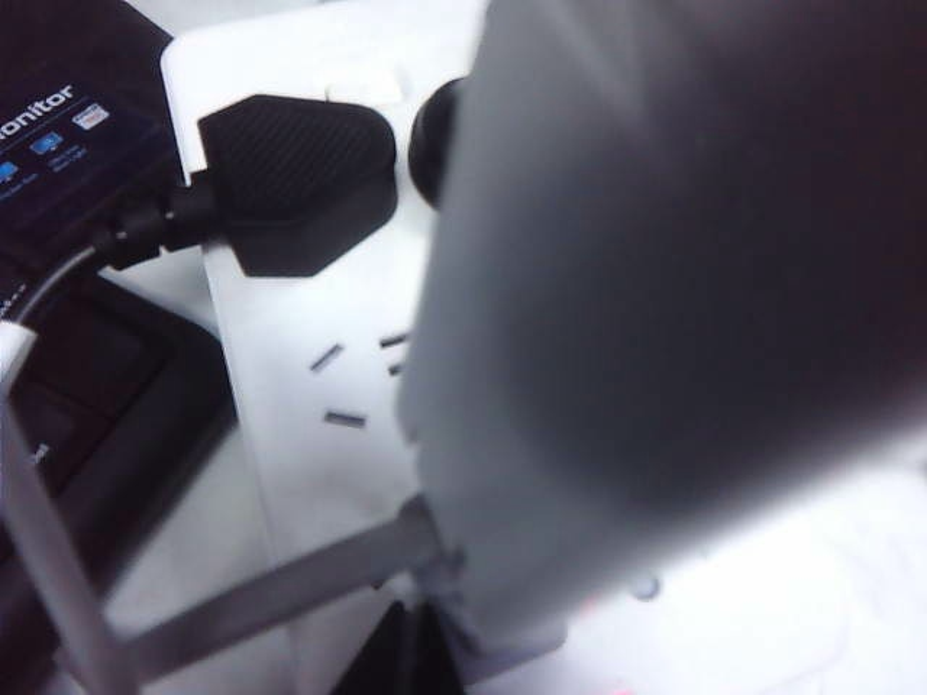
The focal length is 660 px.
Q: in the tool frame, how should the end effector translate to align with the socket at (x=306, y=310), in meters?
Answer: 0.026m left, 0.022m up
Tool tip moves 0.1m along its heading. Still short of the socket at (x=306, y=310) afterwards? Write 1 for yes and 0 for no.
Answer: 0
